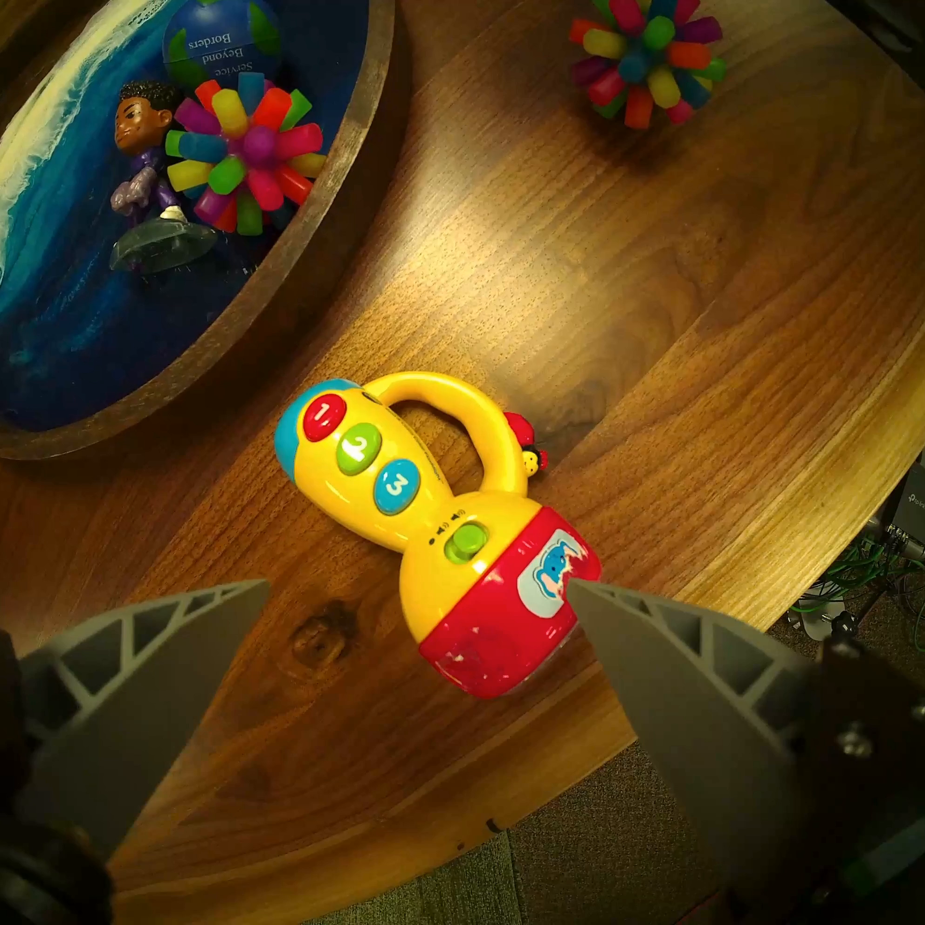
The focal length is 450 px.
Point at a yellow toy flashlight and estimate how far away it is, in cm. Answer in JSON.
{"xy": [402, 491], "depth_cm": 17.3}
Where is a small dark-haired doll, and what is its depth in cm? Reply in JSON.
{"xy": [140, 149], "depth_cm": 20.8}
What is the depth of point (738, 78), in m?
0.192
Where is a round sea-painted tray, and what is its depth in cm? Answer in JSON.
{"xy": [349, 160], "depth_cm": 18.7}
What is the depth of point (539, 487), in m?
0.219
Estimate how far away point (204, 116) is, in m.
0.182
